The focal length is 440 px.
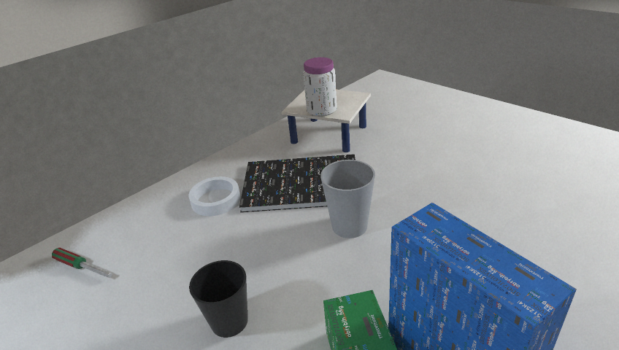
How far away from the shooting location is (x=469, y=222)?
77.1 cm

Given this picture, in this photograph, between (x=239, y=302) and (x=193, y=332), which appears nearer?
(x=239, y=302)

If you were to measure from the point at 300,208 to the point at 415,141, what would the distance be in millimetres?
339

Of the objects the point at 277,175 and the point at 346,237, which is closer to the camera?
the point at 346,237

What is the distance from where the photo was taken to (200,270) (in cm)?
60.9

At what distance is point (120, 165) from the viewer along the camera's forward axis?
2464 millimetres

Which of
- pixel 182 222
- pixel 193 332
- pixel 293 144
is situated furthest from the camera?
pixel 293 144

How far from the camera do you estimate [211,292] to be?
24.88 inches

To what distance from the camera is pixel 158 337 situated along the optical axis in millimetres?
626

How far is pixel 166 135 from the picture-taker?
2.705m

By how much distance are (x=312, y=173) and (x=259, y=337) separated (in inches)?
15.03

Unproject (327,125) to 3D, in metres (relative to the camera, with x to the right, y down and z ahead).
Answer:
(0.045, -0.125, 1.104)

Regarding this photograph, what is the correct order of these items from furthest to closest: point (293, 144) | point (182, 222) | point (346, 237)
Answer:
1. point (293, 144)
2. point (182, 222)
3. point (346, 237)

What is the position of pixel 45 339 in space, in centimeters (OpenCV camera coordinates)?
(-38.2, 23.8, 63.9)

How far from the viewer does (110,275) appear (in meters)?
0.720

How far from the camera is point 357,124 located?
1.094m

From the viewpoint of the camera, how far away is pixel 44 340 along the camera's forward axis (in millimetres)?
637

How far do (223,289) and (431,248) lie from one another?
338 millimetres

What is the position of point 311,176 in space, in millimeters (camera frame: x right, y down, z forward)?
(4, 2, 903)

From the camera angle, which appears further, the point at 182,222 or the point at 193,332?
the point at 182,222

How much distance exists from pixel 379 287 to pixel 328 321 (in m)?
0.139

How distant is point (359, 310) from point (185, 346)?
250 mm

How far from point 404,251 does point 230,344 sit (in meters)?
0.300
